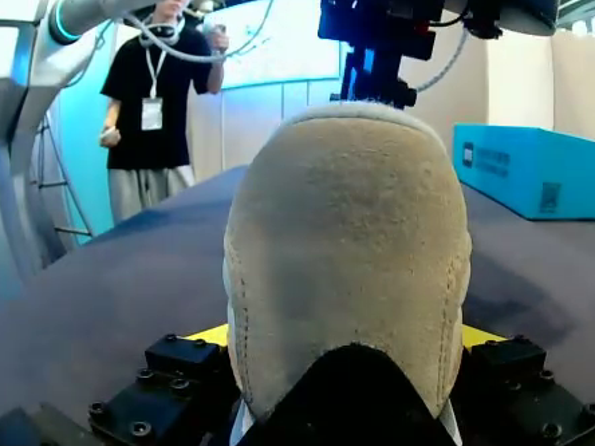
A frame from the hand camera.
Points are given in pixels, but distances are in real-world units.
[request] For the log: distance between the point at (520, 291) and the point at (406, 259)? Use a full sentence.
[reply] The distance separating the point at (520, 291) and the point at (406, 259) is roughly 18.6 cm.
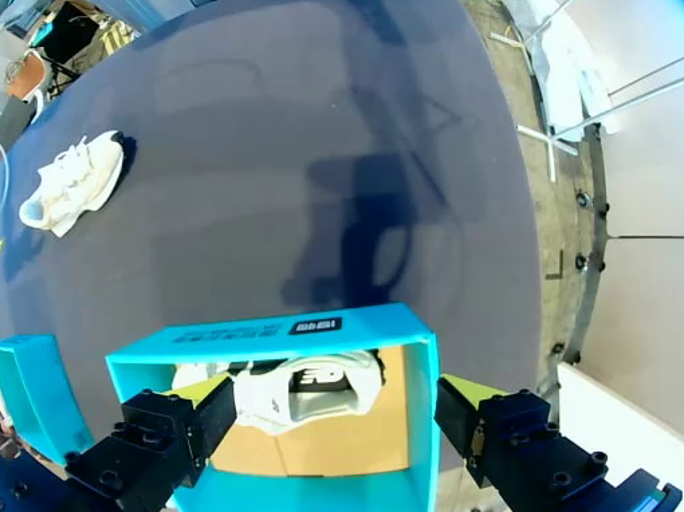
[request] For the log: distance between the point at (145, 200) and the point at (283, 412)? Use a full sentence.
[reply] The distance separating the point at (145, 200) and the point at (283, 412) is roughly 38.1 cm.
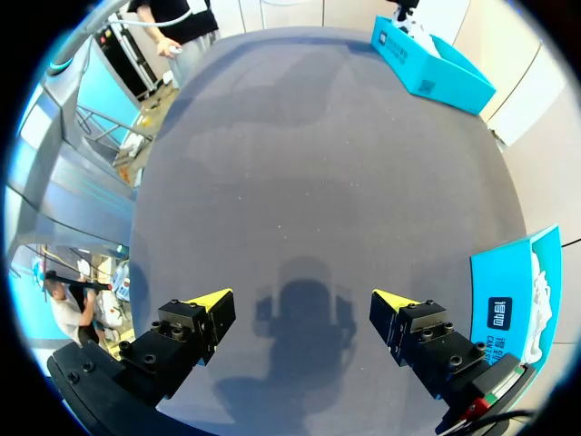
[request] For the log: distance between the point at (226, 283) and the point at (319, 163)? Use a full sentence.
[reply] The distance separating the point at (226, 283) and the point at (319, 163) is roughly 23.0 cm.
